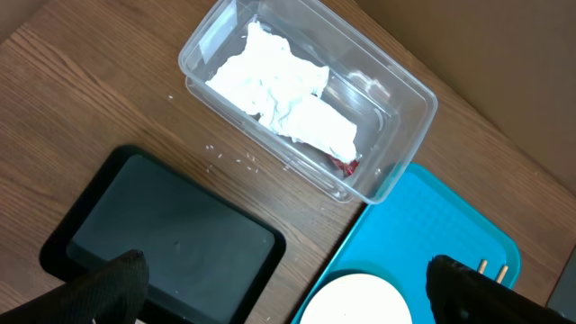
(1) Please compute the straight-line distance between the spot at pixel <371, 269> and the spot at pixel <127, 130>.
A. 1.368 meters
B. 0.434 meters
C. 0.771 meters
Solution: B.
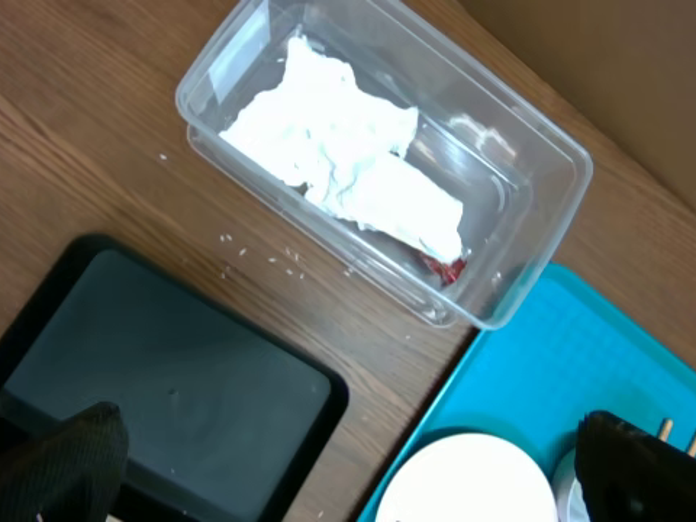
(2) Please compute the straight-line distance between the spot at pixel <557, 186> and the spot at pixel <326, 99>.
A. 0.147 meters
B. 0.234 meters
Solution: B.
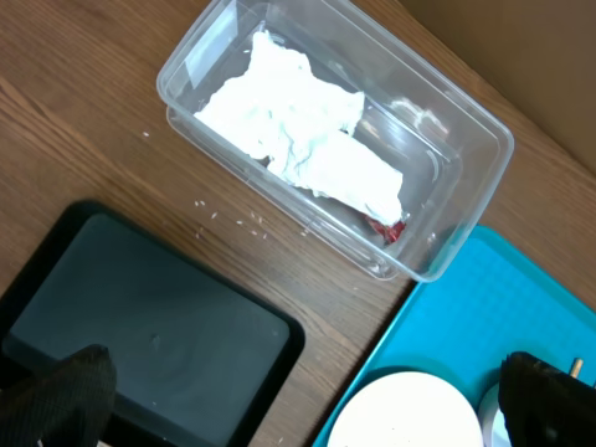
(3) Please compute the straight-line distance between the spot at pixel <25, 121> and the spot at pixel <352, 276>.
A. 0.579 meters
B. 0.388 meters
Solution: B.
